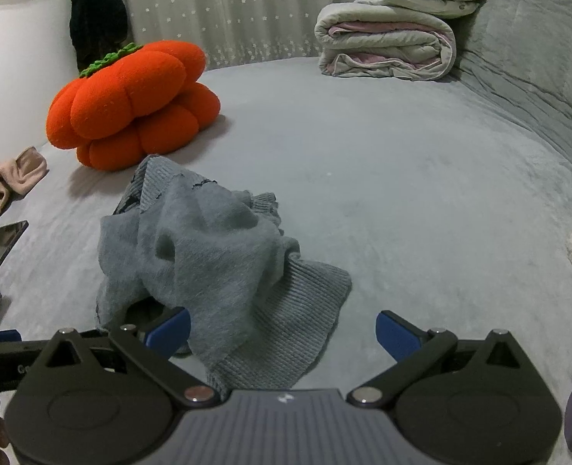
**Question:** Checking: how far is the spot at (121, 236) from my camera right now? Roughly is fine. Don't use digits.
**Answer:** eight inches

**Question:** Kindly provide the distance between the spot at (121, 236) and the spot at (382, 77). Roughly is fine. Don't use digits.
**Answer:** thirty-five inches

**Question:** Report the point-to-point distance between the spot at (464, 412) and the spot at (518, 231). Roughly is fine. Don't use digits.
**Answer:** thirteen inches

**Question:** Would the spot at (464, 412) be more than 0.71 inches from the camera in this shot? Return a boolean.
**Answer:** true

**Question:** Does the gap between the lens and the spot at (278, 188) exceed 24 inches? Return a boolean.
**Answer:** false

**Question:** Estimate how far from the lens the spot at (518, 231) is. Roughly is fine. Don't use digits.
**Answer:** ten inches

